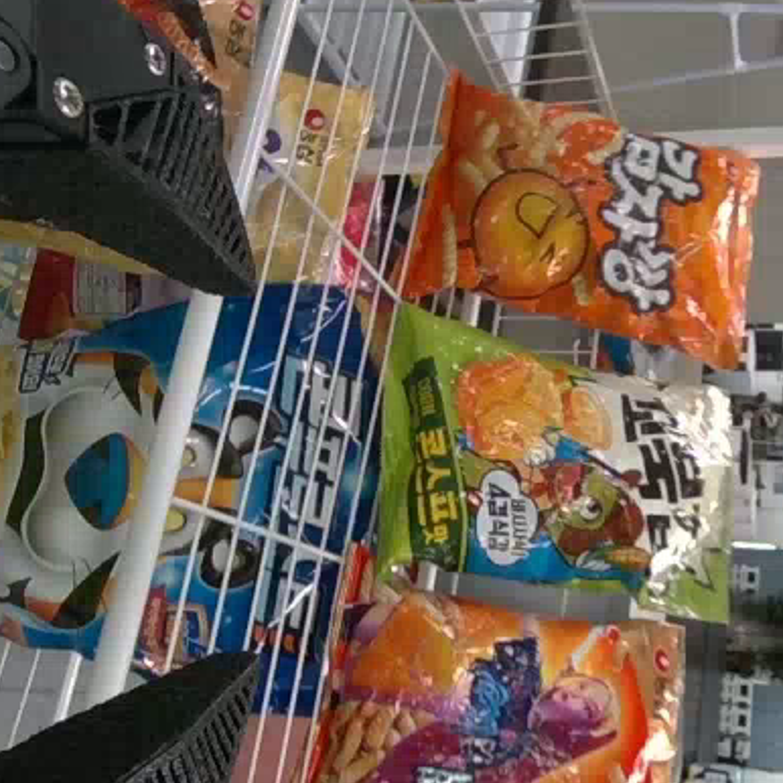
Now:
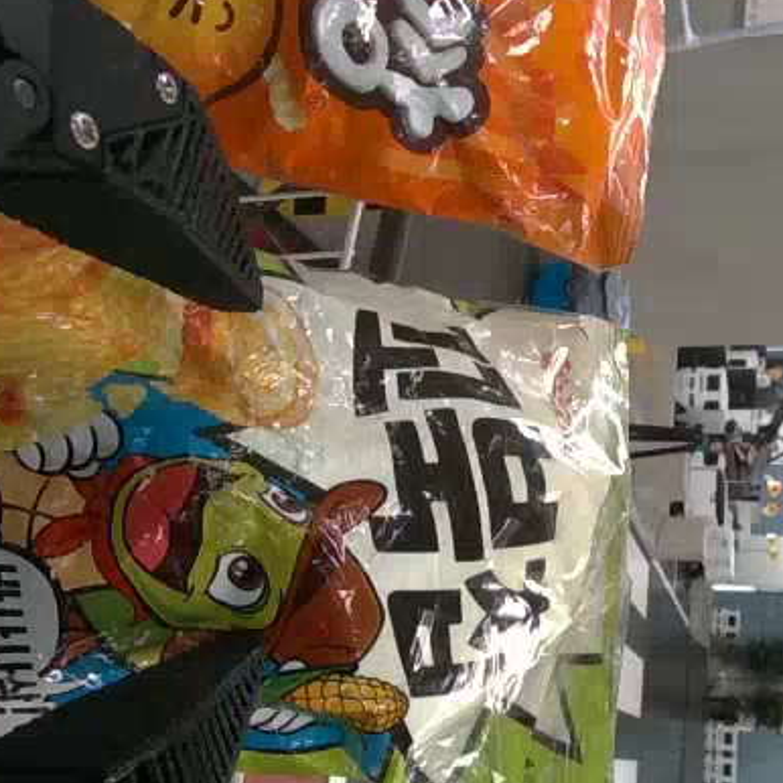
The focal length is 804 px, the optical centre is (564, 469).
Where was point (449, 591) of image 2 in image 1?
[666, 515]
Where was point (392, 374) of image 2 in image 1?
[637, 423]
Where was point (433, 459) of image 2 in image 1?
[657, 461]
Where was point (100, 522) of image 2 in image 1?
[549, 485]
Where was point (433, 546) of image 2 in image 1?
[660, 496]
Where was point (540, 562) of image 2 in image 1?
[697, 505]
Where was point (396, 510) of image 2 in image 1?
[646, 481]
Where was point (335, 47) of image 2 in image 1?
[610, 274]
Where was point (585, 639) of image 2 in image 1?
[714, 539]
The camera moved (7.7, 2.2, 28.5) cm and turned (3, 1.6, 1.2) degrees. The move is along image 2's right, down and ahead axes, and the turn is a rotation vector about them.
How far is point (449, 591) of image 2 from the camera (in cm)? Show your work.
Same point in image 1: (666, 515)
Lens distortion: small
Without the rotation = (666, 515) rotated by (-3, -1.6, -1.2) degrees = (645, 555)
Parallax in x = 645 - 449 = 196 px
Pixels from centre = 645 - 564 = 81 px
Depth = (focal length * move right - pixels from centre * move ahead) / parallax = (804 * 7.7 - 81 * 28.5) / 196 = (6190.8 - 2308.5) / 196 = 3882.3 / 196 = 19.8 cm
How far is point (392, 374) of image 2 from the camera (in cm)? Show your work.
Same point in image 1: (637, 423)
Lens distortion: small
Without the rotation = (637, 423) rotated by (-3, -1.6, -1.2) degrees = (614, 464)
Parallax in x = 614 - 392 = 222 px
Pixels from centre = 614 - 564 = 50 px
Depth = (focal length * move right - pixels from centre * move ahead) / parallax = (804 * 7.7 - 50 * 28.5) / 222 = (6190.8 - 1425) / 222 = 4765.8 / 222 = 21.5 cm
